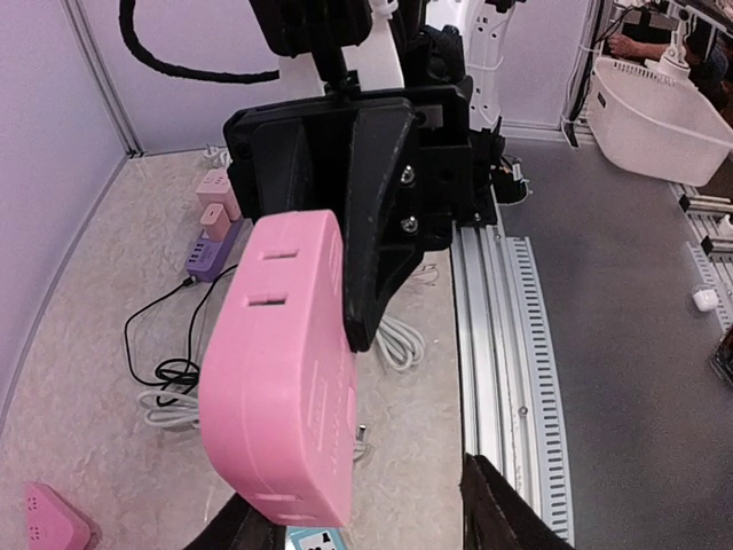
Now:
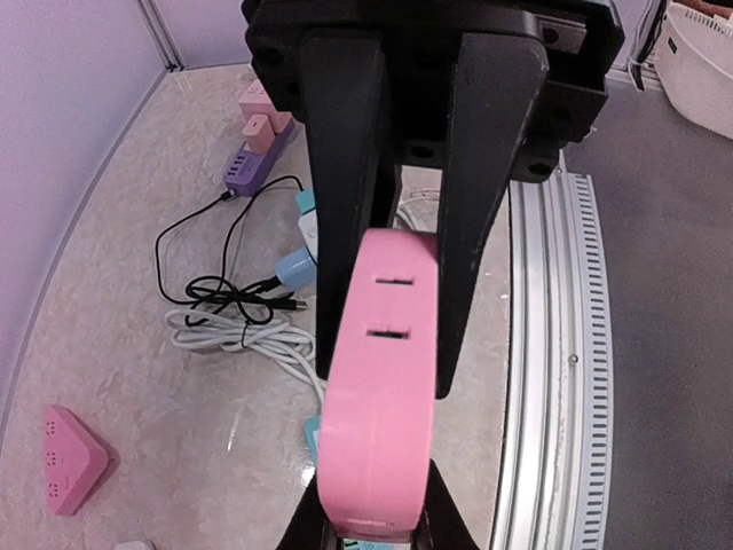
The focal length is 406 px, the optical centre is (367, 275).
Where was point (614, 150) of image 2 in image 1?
[550, 210]
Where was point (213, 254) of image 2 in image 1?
[179, 338]
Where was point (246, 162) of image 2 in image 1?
[205, 249]
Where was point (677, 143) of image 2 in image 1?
[612, 193]
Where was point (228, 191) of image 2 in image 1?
[190, 278]
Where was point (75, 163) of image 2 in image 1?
[43, 247]
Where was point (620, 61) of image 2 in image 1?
[552, 121]
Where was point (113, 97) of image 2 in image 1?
[78, 183]
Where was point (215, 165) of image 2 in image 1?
[177, 252]
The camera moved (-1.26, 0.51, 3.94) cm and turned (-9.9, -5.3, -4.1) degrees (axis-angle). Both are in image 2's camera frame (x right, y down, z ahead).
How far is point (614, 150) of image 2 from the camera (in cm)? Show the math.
Same point in image 1: (550, 210)
Lens distortion: too large to triangulate
Depth ~ 54.4 cm
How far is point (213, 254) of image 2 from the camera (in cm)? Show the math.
Same point in image 1: (179, 338)
Lens distortion: too large to triangulate
Depth ~ 52.2 cm
